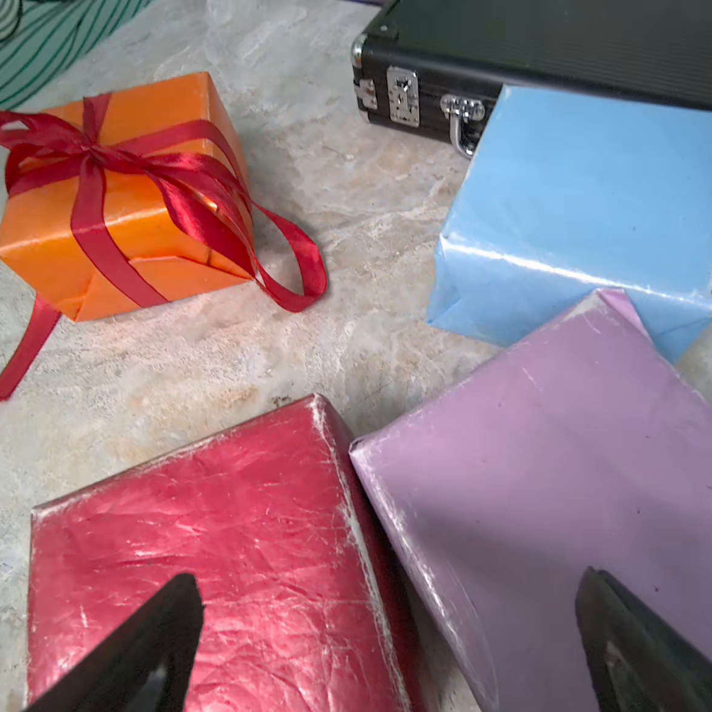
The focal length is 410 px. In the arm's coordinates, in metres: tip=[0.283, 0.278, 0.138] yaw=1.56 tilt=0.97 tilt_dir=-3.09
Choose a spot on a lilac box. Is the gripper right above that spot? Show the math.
Lilac box: at (570, 463)
Spot straight below the gripper: (398, 599)
Gap right in the image ≈ 0.069 m
Gap up in the image ≈ 0.044 m
Image right, in the arm's axes = (cos(yaw), sin(yaw)) = (cos(1.56), sin(1.56)) = (0.011, 1.000)
Image up, in the arm's axes = (-sin(yaw), cos(yaw)) = (-1.000, 0.011)
Move = gap right × image right + gap up × image up = 0.069 × (0.011, 1.000) + 0.044 × (-1.000, 0.011) = (-0.043, 0.069) m
New position = tip + move = (0.283, 0.278) + (-0.043, 0.069) = (0.240, 0.347) m
Distance to move = √((-0.043)² + 0.069²) = 0.081 m
Lined up (within 0.02 m)? 0.081 ≥ 0.02, so no
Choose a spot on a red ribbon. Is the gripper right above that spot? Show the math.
Red ribbon: at (188, 176)
Spot straight below the gripper: (398, 599)
Gap right in the image ≈ -0.123 m
Gap up in the image ≈ 0.210 m
Image right, in the arm's axes = (cos(yaw), sin(yaw)) = (cos(1.56), sin(1.56)) = (0.011, 1.000)
Image up, in the arm's axes = (-sin(yaw), cos(yaw)) = (-1.000, 0.011)
Move = gap right × image right + gap up × image up = -0.123 × (0.011, 1.000) + 0.210 × (-1.000, 0.011) = (-0.211, -0.121) m
New position = tip + move = (0.283, 0.278) + (-0.211, -0.121) = (0.072, 0.157) m
Distance to move = √((-0.211)² + (-0.121)²) = 0.243 m
Lined up (within 0.02 m)? 0.243 ≥ 0.02, so no
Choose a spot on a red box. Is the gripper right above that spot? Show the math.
Red box: at (245, 511)
Spot straight below the gripper: (398, 599)
Gap right in the image ≈ -0.061 m
Gap up in the image ≈ 0.028 m
Image right, in the arm's axes = (cos(yaw), sin(yaw)) = (cos(1.56), sin(1.56)) = (0.011, 1.000)
Image up, in the arm's axes = (-sin(yaw), cos(yaw)) = (-1.000, 0.011)
Move = gap right × image right + gap up × image up = -0.061 × (0.011, 1.000) + 0.028 × (-1.000, 0.011) = (-0.029, -0.061) m
New position = tip + move = (0.283, 0.278) + (-0.029, -0.061) = (0.254, 0.217) m
Distance to move = √((-0.029)² + (-0.061)²) = 0.068 m
Lined up (within 0.02 m)? 0.068 ≥ 0.02, so no
